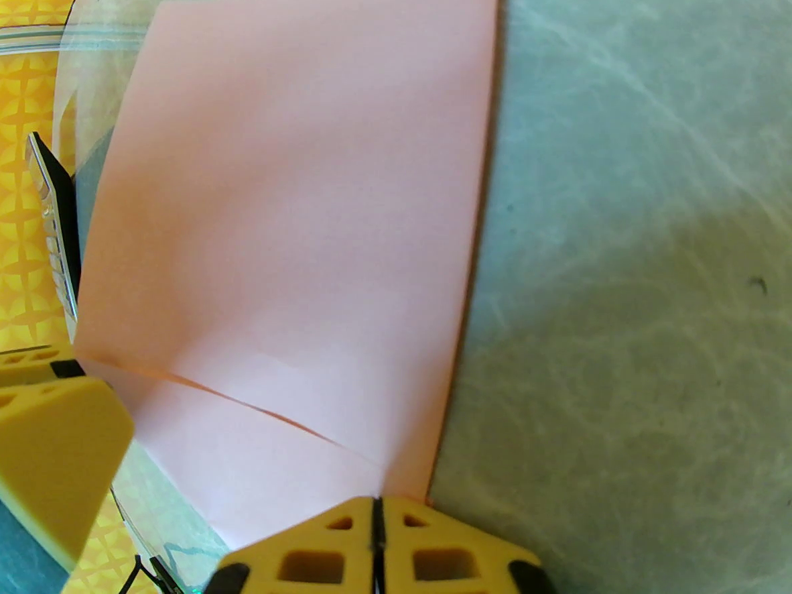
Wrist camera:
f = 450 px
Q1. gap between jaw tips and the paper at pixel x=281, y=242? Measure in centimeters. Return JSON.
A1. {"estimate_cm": 6.0}

